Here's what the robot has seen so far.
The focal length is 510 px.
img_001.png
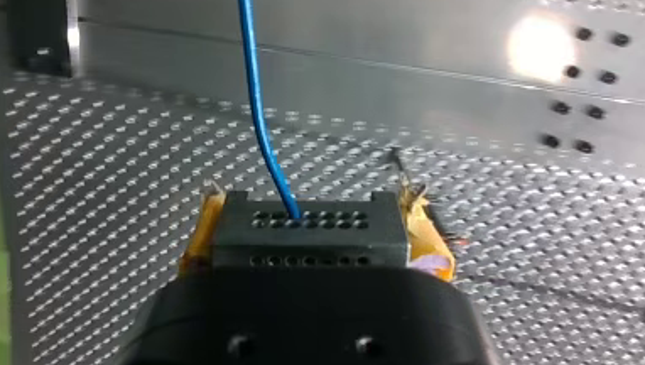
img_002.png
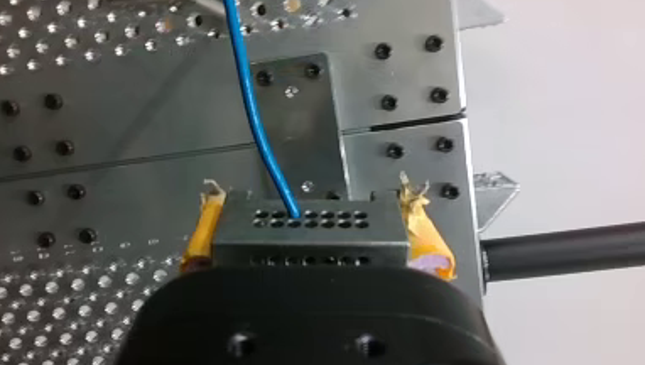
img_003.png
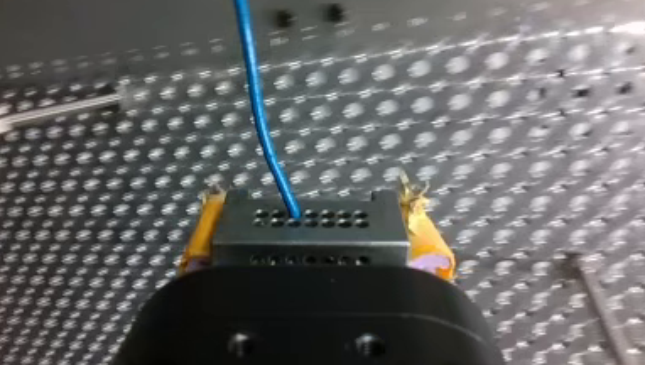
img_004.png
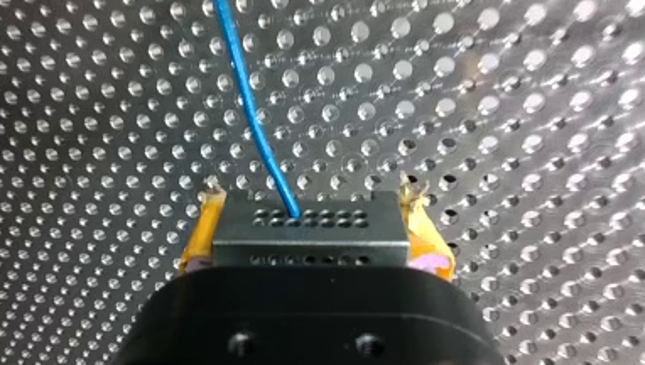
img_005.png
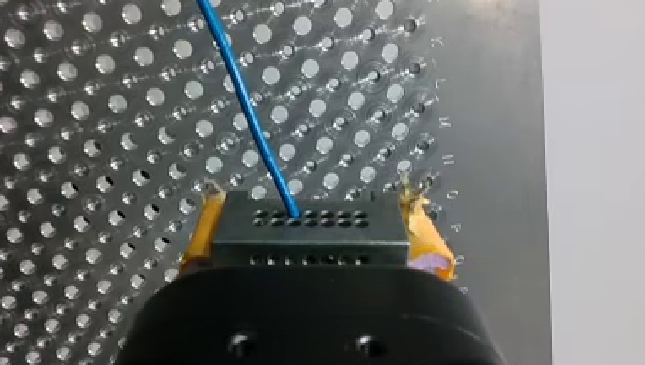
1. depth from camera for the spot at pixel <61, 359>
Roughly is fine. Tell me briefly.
Roughly 12 inches from the viewpoint.
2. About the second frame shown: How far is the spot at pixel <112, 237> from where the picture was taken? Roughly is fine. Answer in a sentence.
That's 14 inches.
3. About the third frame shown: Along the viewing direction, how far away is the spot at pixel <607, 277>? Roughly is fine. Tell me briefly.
Approximately 12 inches.
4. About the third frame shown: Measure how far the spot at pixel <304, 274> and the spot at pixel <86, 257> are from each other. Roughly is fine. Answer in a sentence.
The distance is about 14 inches.
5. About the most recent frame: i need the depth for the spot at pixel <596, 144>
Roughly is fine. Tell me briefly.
Approximately 12 inches.
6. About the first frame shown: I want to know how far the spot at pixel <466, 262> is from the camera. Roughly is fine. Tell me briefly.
Roughly 20 inches from the viewpoint.
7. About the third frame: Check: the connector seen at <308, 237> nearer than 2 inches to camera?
No
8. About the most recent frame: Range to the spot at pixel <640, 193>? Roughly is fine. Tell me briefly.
Looks like 13 inches.
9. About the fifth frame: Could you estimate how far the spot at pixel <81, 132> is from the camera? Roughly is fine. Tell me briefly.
Depth: 10 inches.
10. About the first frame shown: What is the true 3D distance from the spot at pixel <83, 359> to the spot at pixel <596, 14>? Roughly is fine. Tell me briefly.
Roughly 25 inches.
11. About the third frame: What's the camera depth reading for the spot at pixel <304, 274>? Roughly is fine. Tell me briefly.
Depth: 3 inches.
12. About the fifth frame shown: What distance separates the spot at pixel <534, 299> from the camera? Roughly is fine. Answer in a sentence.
It's 13 inches away.
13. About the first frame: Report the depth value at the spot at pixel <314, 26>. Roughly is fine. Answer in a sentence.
That's 18 inches.
